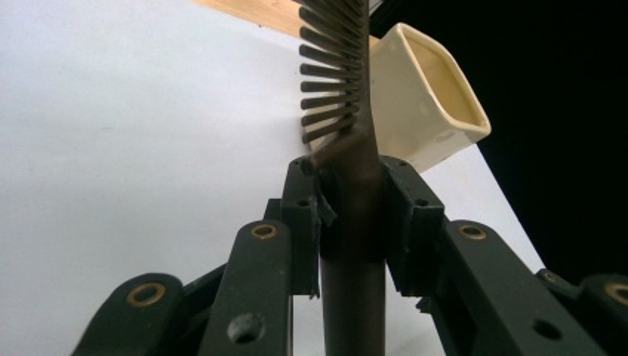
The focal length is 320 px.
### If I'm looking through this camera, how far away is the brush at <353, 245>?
~8.1 centimeters

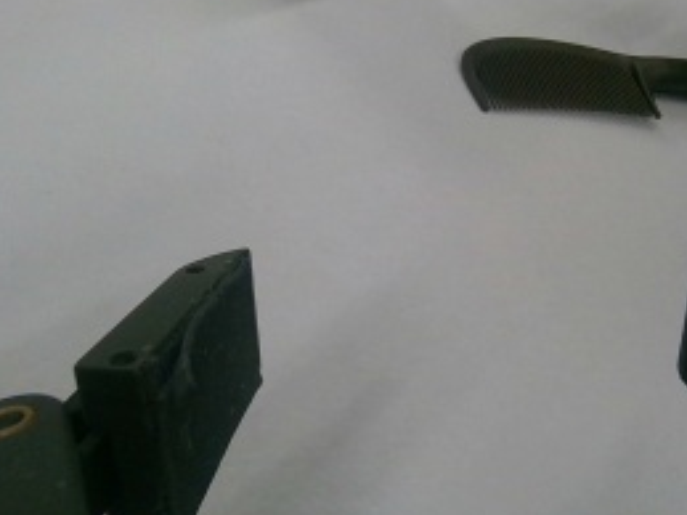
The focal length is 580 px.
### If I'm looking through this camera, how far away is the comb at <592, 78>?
~29.1 centimeters

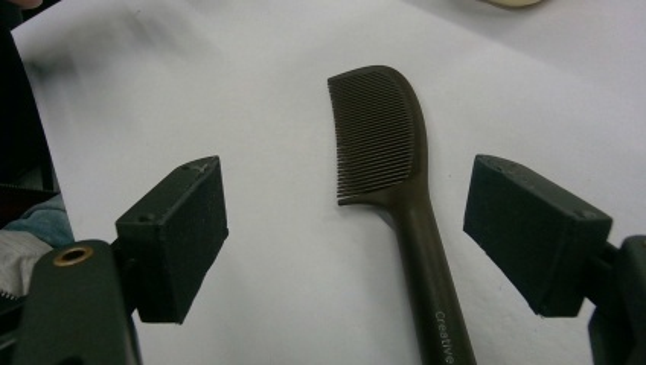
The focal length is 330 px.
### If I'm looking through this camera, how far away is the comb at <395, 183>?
~16.5 centimeters

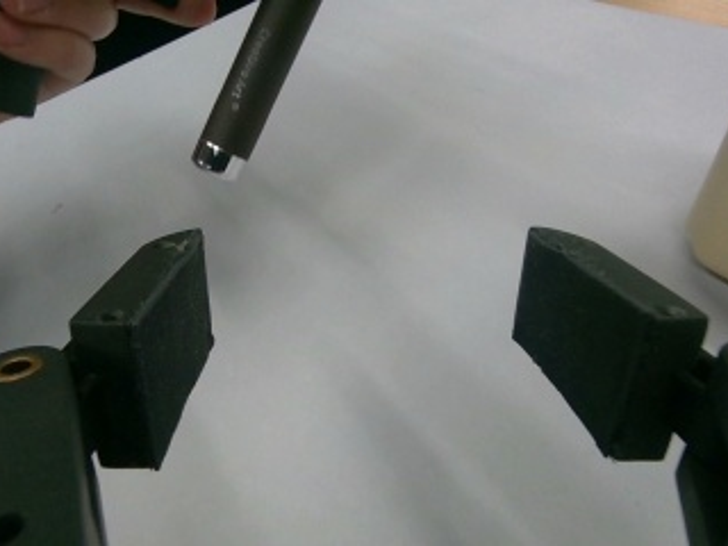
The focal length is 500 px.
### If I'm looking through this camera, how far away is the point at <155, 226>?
~25.8 centimeters

